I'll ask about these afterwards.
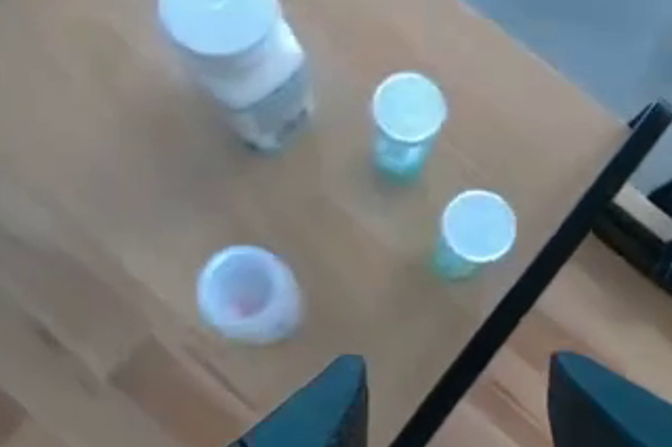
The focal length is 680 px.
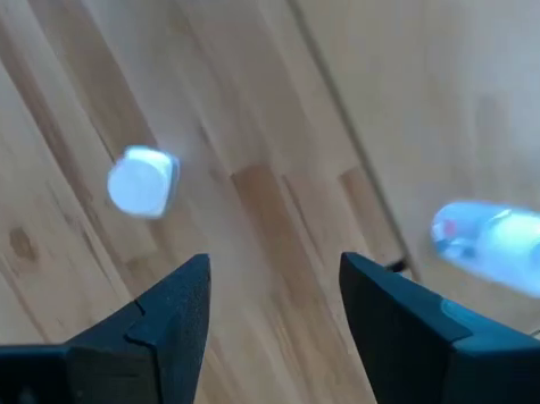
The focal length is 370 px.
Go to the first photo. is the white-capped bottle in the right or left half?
Left

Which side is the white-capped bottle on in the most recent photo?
Right

